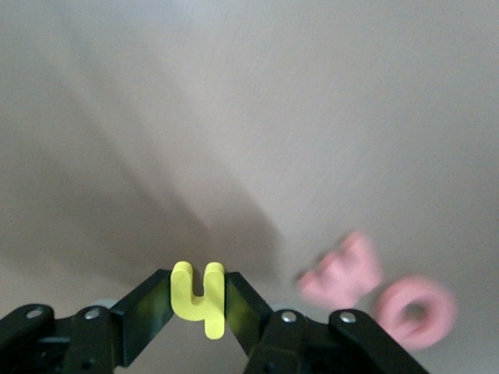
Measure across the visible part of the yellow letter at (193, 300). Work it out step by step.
Physical size ~ 2.2 cm
Opposite edges: (171, 300), (224, 300)
Size in the image = 224 - 171 = 53 px
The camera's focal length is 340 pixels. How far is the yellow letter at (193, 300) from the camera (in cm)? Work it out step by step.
Depth = focal length * physical size / size in the image = 340 * 2.2 / 53 = 14.1 cm
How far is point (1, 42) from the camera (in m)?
0.145
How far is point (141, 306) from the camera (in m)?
0.121
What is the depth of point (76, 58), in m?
0.146
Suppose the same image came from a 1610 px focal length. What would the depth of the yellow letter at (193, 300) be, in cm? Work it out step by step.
Depth = focal length * physical size / size in the image = 1610 * 2.2 / 53 = 66.8 cm
